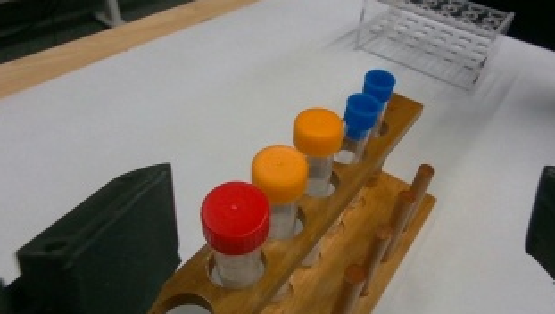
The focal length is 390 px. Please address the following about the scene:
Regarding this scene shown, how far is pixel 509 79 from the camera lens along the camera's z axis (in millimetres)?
451

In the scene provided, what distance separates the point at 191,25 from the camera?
55.5cm

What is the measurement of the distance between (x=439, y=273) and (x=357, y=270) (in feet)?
0.374

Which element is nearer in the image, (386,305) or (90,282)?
(90,282)

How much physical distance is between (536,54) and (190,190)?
0.502 metres

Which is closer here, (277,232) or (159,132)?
(277,232)

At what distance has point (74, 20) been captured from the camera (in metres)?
1.863

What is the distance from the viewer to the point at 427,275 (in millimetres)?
249

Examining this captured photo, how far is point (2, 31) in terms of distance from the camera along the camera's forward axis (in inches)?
68.78

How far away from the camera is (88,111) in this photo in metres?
0.369

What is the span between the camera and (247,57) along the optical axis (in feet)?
1.501

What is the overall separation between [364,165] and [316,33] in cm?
35.5

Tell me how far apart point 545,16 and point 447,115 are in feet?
2.167

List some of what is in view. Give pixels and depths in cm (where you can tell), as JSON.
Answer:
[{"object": "clear plastic rack", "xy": [434, 29]}, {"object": "red-capped tube", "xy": [236, 216], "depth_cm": 11.9}]

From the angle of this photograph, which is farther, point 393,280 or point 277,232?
point 393,280

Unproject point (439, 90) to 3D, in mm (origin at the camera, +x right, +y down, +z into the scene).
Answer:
(184, -76, 424)

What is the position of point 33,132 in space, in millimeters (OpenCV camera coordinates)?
(-203, -20, 344)

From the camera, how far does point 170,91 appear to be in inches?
15.68
